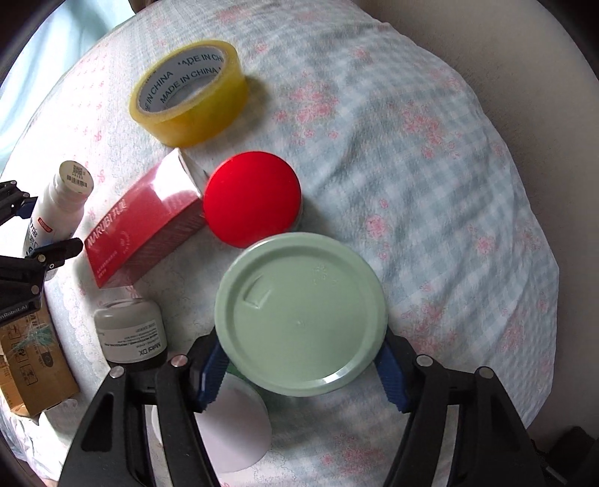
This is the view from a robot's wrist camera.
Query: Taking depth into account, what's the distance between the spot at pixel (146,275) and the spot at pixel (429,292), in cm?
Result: 21 cm
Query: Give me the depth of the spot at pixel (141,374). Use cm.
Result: 7 cm
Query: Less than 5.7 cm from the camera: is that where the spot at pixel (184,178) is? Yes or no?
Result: No
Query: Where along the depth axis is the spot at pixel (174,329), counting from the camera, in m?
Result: 0.15 m
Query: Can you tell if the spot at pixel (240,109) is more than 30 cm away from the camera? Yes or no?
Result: No
